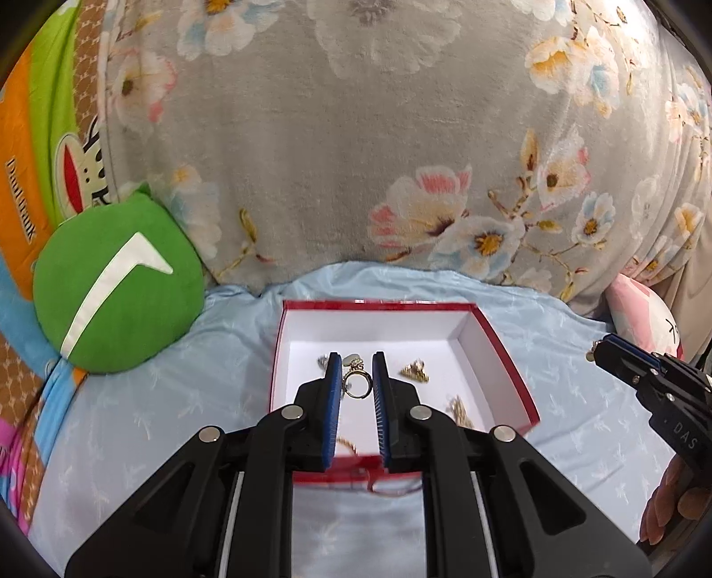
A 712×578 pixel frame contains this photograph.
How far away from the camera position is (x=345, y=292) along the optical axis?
20.80 inches

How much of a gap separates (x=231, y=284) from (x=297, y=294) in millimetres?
156

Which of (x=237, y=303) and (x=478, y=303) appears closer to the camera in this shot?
(x=237, y=303)

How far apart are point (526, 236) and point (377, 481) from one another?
55.5 cm

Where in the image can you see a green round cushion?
[116, 289]

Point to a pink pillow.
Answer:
(641, 311)

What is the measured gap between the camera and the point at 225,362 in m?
0.400

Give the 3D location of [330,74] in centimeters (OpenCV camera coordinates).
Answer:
(-3.6, -30.1, 29.6)

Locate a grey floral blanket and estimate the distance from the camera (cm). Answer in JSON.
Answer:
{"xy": [378, 156], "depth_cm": 39.3}

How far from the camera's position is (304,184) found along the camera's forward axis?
1.375 ft

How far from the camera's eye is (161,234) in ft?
1.308

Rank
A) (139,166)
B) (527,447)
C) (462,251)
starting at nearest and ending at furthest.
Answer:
(527,447) → (139,166) → (462,251)

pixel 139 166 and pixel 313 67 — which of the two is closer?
pixel 313 67

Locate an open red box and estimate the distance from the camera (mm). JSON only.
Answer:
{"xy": [503, 356], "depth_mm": 364}

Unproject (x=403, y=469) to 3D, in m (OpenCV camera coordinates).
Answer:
(0.014, 0.054, 0.068)

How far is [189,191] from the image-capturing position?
0.389 m

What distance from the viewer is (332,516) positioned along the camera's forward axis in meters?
0.231

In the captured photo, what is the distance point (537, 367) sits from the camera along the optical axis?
0.456 metres

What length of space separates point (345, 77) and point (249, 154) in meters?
0.186

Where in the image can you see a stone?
[350, 359]

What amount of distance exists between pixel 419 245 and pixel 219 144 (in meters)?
0.410

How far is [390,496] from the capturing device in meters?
0.258
